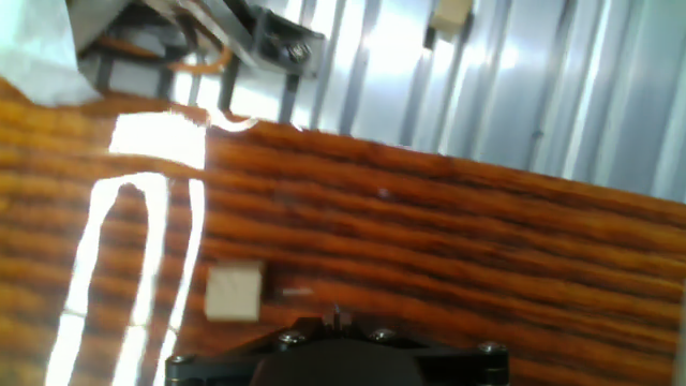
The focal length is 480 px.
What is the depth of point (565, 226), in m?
0.31
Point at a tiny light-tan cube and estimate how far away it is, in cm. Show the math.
Pixel: (234, 279)
Edges: (234, 263), (234, 320)
Size in the image = 320 - 263 = 57 px
Real size ≈ 3.3 cm
Depth = focal length × real size / size in the image = 480 × 3.3 / 57 = 27.8 cm
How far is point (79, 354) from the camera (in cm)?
31.9
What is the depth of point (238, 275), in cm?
28.5
